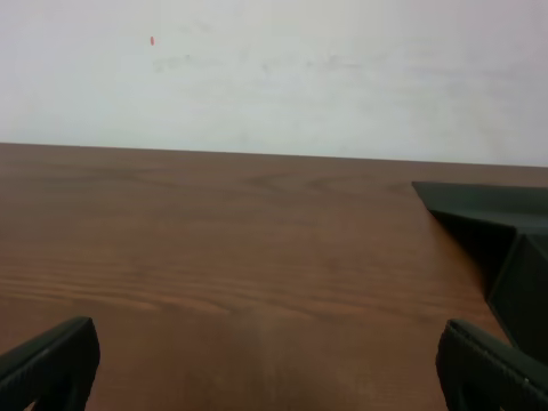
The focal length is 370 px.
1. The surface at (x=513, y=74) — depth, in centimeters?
About 53.9 centimeters
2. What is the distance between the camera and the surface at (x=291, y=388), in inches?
About 10.2 inches
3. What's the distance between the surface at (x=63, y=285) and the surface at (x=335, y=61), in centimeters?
About 44.6 centimeters
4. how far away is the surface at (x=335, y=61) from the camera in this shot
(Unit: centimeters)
About 53.5 centimeters
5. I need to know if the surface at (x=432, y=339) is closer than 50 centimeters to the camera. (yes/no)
Yes
